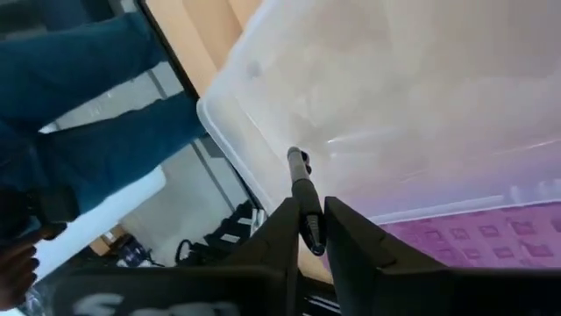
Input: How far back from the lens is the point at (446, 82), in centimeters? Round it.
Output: The point at (446, 82) sits about 14 cm away.
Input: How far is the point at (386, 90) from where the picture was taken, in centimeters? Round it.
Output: Looks like 16 cm.
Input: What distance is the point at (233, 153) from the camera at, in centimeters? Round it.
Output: Around 24 cm.
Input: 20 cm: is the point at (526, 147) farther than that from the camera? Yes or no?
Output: no
